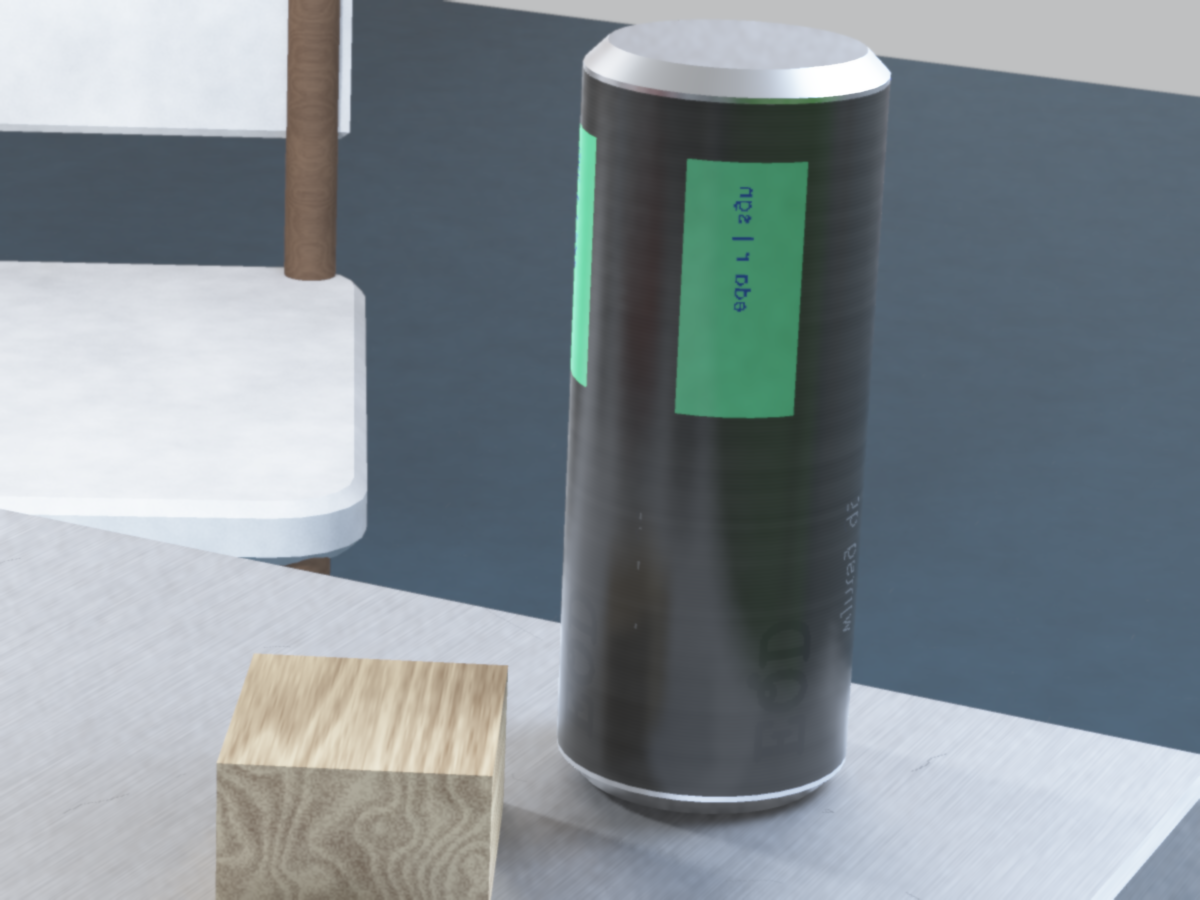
* **camera-to-can at 719,409 distance:** 0.60 m.
* **straight-line distance the block at 362,780 to the can at 719,409:** 0.09 m.
* **3D distance between the point at 367,159 and the point at 221,231:** 0.41 m.
* **the point at 367,217 depth:** 3.99 m.
